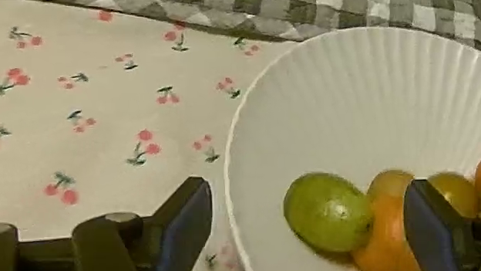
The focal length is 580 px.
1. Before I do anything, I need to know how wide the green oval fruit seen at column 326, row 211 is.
About 3.4 centimeters across.
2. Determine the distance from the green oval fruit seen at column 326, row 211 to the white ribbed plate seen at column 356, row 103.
I get 8.1 centimeters.
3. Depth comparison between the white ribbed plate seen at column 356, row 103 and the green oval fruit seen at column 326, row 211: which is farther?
The white ribbed plate is more distant.
